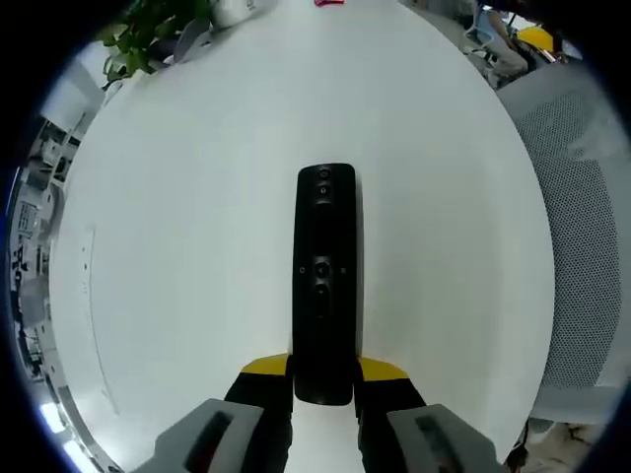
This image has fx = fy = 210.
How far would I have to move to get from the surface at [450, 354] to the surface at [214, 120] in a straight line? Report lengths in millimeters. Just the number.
304
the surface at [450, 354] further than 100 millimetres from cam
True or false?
True
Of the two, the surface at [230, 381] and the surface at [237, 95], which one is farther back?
surface at [237, 95]
